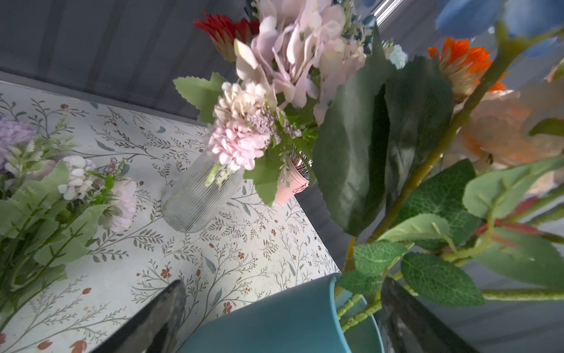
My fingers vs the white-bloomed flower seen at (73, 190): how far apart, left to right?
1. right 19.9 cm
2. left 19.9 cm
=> 2.
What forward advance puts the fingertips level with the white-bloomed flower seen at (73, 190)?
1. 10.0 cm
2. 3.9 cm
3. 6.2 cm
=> 1.
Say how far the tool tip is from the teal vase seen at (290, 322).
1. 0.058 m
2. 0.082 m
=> 2.
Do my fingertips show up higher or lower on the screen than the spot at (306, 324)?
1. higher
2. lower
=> 1.
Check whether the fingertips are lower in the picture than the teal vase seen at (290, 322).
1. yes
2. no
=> 2.
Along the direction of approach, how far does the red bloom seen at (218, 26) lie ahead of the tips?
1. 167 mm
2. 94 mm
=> 1.
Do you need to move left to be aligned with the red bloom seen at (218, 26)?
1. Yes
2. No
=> 1.
